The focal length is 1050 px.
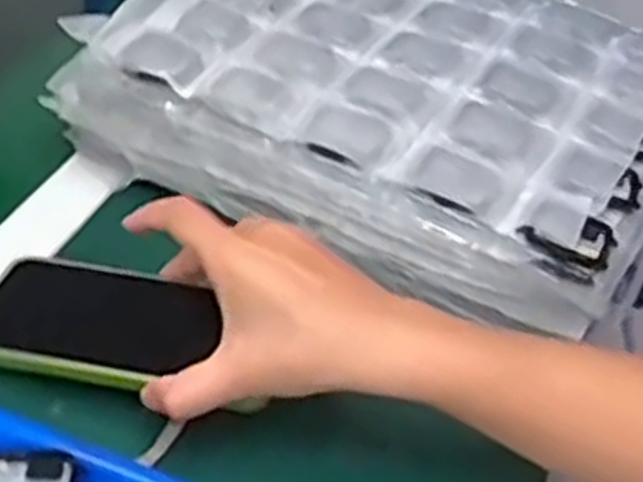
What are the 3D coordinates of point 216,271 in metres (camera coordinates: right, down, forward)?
(-0.047, 0.014, 0.469)

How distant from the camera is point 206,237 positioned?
47.6cm

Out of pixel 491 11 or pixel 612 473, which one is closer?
pixel 612 473

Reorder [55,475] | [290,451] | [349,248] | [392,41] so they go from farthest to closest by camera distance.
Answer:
[392,41], [349,248], [290,451], [55,475]

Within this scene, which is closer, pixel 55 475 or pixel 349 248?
pixel 55 475

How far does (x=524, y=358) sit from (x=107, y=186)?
0.29 meters

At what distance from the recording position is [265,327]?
46.6 cm

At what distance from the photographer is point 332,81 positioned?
0.61 m

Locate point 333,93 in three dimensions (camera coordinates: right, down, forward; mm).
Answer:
(7, -85, 598)

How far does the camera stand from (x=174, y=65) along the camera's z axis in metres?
0.60

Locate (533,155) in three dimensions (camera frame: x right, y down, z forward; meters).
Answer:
(0.118, -0.048, 0.584)

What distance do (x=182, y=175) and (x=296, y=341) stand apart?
0.600ft

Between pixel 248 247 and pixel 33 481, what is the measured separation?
5.25 inches

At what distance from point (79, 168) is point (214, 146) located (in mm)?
115

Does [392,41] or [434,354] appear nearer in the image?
[434,354]

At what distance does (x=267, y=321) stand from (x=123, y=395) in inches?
3.58

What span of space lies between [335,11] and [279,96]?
113 millimetres

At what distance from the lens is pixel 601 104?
62.3 cm

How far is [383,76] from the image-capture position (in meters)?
0.62

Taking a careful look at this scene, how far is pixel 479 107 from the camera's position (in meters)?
0.60

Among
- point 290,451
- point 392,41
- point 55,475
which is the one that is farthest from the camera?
point 392,41

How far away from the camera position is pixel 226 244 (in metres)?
0.47

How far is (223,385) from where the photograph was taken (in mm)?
473
